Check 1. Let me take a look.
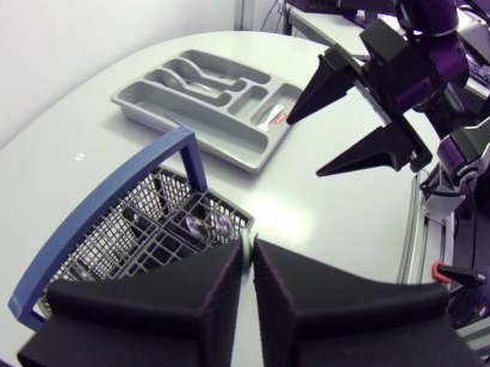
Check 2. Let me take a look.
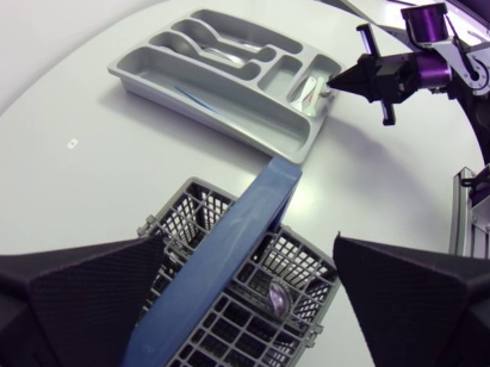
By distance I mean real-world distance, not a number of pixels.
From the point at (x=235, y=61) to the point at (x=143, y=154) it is 26 cm.
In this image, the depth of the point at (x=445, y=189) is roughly 39 cm.
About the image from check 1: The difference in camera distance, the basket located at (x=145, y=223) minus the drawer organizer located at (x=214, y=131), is -26 cm.
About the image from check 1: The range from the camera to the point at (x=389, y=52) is 16 cm.
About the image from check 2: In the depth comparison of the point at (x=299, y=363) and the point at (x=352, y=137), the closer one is the point at (x=299, y=363).
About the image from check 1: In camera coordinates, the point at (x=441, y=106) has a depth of 88 cm.
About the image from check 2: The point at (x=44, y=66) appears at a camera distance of 47 cm.
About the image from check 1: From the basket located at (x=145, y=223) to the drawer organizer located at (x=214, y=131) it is 30 cm.
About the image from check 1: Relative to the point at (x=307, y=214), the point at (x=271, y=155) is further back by 8 cm.
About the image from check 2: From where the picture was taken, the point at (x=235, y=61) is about 49 cm away.
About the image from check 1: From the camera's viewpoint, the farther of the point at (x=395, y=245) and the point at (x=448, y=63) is the point at (x=395, y=245).
